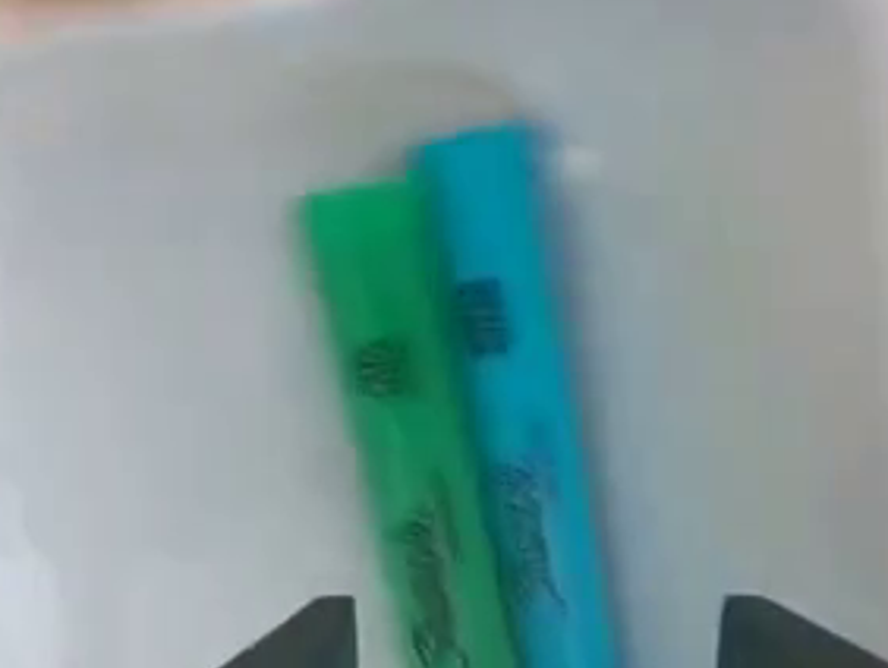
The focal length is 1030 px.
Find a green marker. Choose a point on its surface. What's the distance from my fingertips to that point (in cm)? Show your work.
Where the fingertips would meet: pixel (547, 640), depth ≈ 10.9 cm
Green marker: pixel (370, 218), depth ≈ 14.6 cm
Ahead = object depth - fingertip depth = 14.6 - 10.9 = 3.7 cm
Right of the fingertips ≈ -2.2 cm
Down from the fingertips ≈ -5.4 cm
Total distance = sqrt(ahead^2 + right^2 + down^2) = sqrt(3.7^2 + (-2.2)^2 + (-5.4)^2) = 6.9 cm
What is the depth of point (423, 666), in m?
0.167
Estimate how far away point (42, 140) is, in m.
0.146
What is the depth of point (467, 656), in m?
0.166
